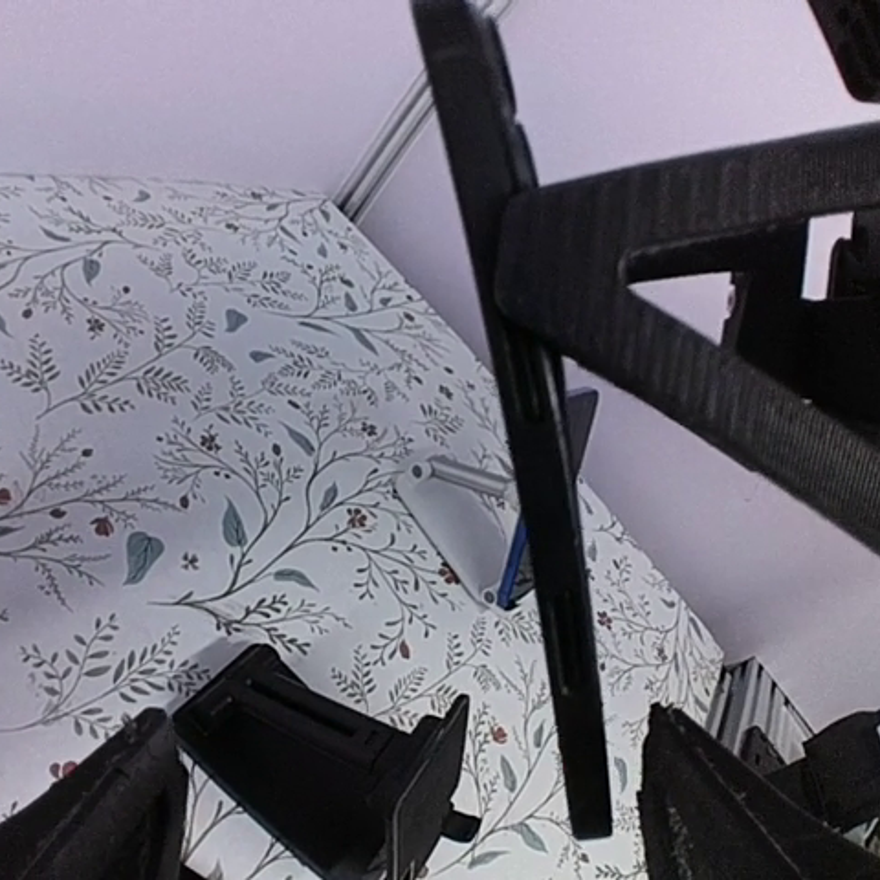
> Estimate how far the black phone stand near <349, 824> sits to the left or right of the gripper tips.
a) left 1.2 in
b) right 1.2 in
a) left 1.2 in
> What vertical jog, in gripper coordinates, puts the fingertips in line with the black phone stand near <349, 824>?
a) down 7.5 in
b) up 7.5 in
a) down 7.5 in
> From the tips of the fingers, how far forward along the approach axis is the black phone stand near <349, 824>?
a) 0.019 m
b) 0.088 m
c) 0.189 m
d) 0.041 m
b) 0.088 m
